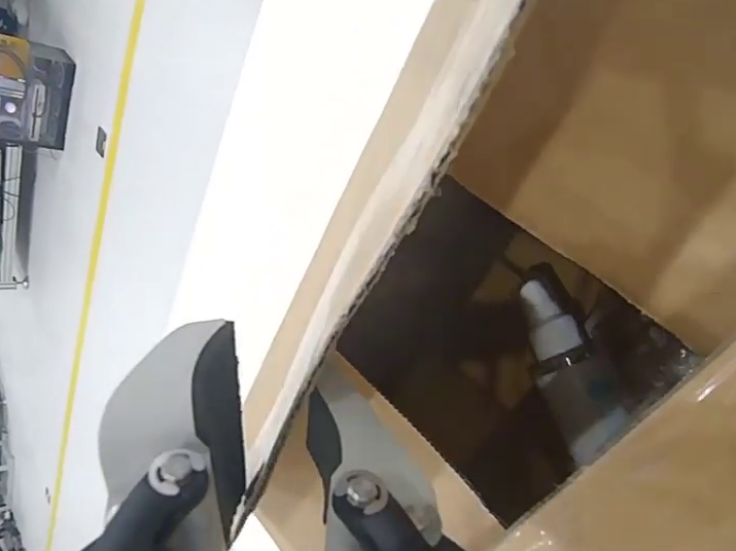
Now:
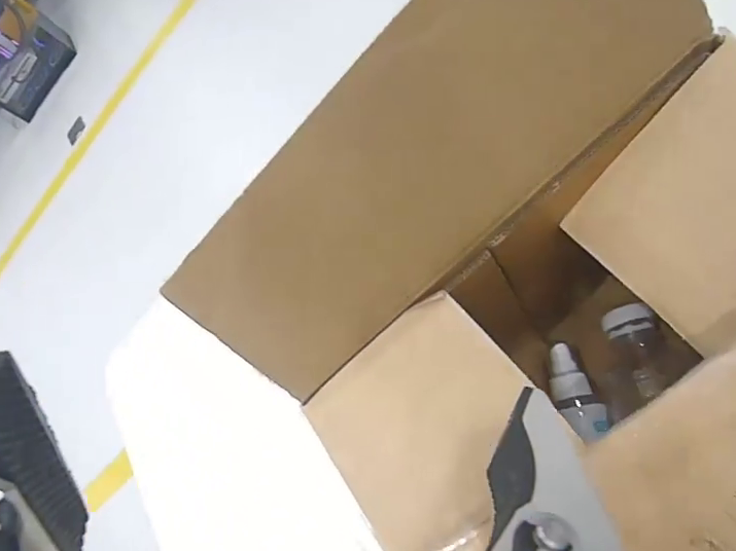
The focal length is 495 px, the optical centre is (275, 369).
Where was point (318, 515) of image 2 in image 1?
hidden
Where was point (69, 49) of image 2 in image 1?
[69, 64]
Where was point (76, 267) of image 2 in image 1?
[145, 271]
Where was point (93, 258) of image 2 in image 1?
[155, 258]
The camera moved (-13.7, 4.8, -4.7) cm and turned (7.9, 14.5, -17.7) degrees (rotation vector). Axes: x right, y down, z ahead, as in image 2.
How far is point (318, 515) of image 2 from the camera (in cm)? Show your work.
Match in image 1: hidden, so can't triangulate
Depth by eye ~ 49.2 cm
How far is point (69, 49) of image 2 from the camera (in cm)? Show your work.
Match in image 1: (69, 64)
Lens distortion: too large to triangulate
Depth by eye ~ 240.1 cm
